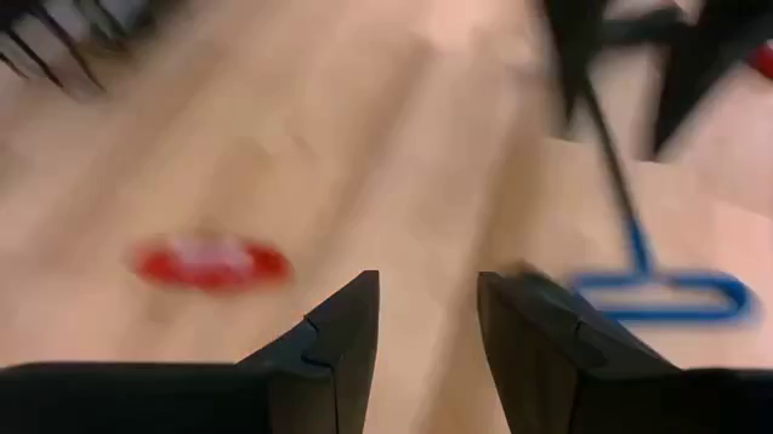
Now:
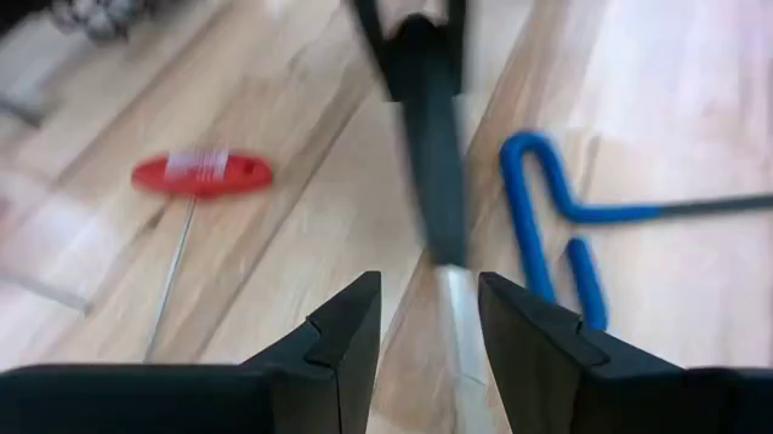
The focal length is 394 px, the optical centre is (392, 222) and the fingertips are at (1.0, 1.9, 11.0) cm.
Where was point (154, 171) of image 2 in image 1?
[154, 256]
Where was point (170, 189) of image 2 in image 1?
[176, 281]
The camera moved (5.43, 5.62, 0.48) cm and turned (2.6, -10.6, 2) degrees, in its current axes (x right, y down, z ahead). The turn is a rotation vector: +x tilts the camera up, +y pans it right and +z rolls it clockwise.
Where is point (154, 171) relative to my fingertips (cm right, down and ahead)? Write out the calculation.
In image 1: (154, 256)
Lens distortion: small
Corrected for the turn = (154, 256) rotated by (-2.6, 10.6, -2) degrees = (245, 277)
Disparity in y = 277 − 171 = 106 px
Pixels from centre = 277 − 222 = 55 px
Depth = (focal length × move down − pixels from centre × move ahead) / disparity = (394 × 5.62 − 55 × 0.48) / 106 = (2214.28 − 26.4) / 106 = 2187.88 / 106 = 20.6 cm
Right of the camera = (x − centre x) × depth / focal length = (154 − 392) × 20.6 / 394 = -12.4 cm
Down from the camera = (y − centre y) × depth / focal length = (171 − 222) × 20.6 / 394 = -2.7 cm
From the fingertips = (right, down, depth) − fingertips = (-12.4, -2.7, 20.6) − (1.0, 1.9, 11.0) = (-13.4, -4.6, 9.6) cm
Between the fingers? no
